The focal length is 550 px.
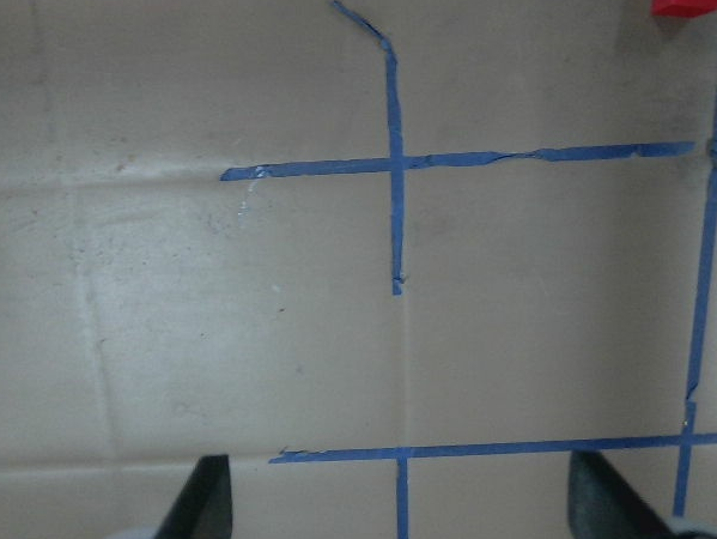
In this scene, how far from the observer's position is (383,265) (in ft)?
1.42

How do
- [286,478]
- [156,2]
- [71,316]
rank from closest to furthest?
1. [156,2]
2. [71,316]
3. [286,478]

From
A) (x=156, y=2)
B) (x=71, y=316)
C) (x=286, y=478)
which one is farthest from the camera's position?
(x=286, y=478)

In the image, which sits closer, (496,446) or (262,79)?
(262,79)

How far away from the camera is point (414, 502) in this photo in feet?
1.58

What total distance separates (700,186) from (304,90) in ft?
1.00

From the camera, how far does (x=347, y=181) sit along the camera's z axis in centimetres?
41.6

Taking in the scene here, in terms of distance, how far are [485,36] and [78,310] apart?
0.38 meters

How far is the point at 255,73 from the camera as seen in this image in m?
0.40

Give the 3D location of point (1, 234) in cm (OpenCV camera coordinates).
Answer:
(-27.7, -2.7, 42.8)

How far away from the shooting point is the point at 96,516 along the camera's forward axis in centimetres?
48.9

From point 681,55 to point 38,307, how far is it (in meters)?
0.52

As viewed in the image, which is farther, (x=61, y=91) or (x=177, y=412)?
(x=177, y=412)

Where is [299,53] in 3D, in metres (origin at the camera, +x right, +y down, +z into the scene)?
(-0.042, -0.155, 0.394)

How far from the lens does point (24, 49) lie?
395 millimetres

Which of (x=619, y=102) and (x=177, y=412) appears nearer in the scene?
(x=619, y=102)

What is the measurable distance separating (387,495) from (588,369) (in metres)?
0.20

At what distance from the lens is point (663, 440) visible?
467 mm

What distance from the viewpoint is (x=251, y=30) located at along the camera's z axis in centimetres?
39.1

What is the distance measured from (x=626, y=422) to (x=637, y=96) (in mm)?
263

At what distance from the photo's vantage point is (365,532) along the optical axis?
490 millimetres

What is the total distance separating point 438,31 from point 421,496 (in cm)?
37.6

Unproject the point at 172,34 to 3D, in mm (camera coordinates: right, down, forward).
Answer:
(-132, -168, 391)
